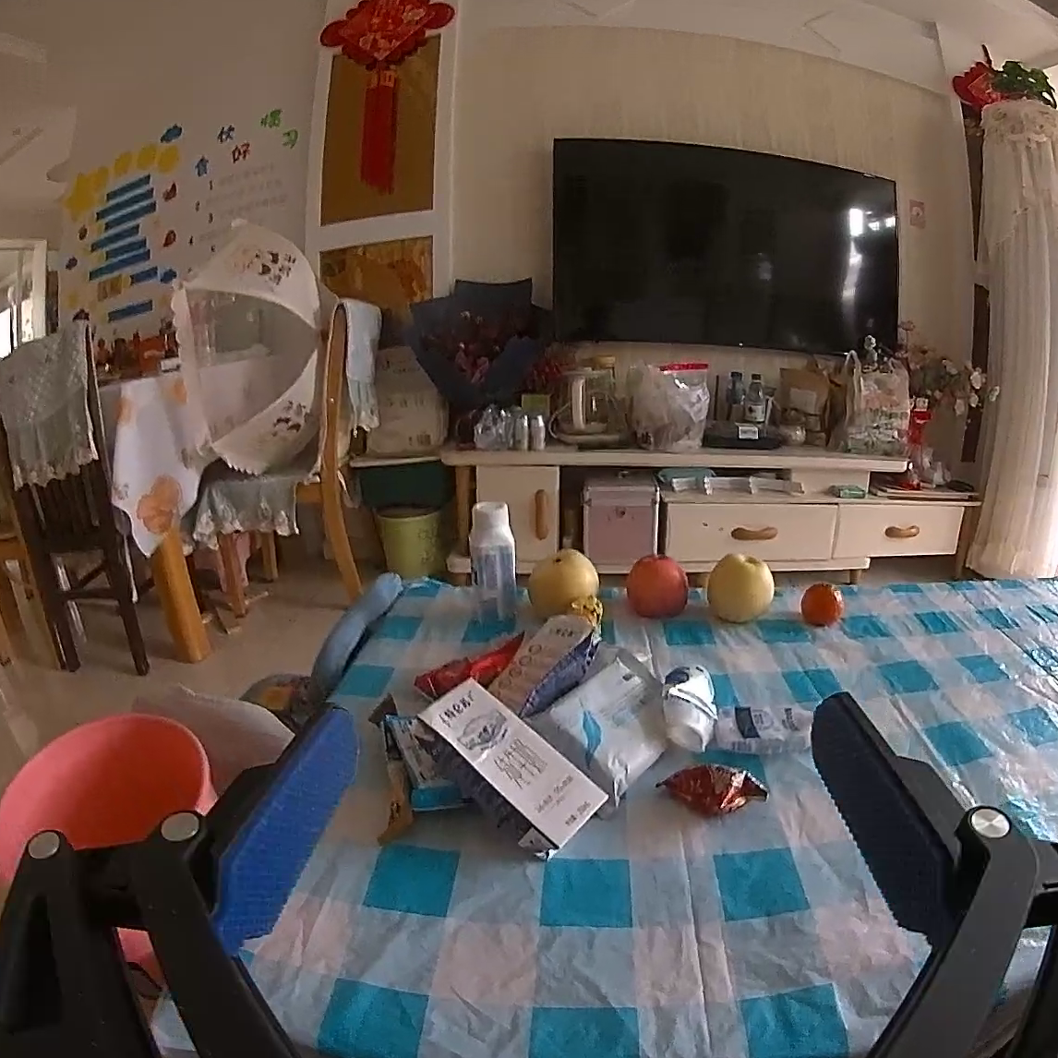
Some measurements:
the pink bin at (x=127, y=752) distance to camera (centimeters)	34
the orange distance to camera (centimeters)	62
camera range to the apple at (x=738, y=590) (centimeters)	62
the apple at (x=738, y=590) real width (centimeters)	8
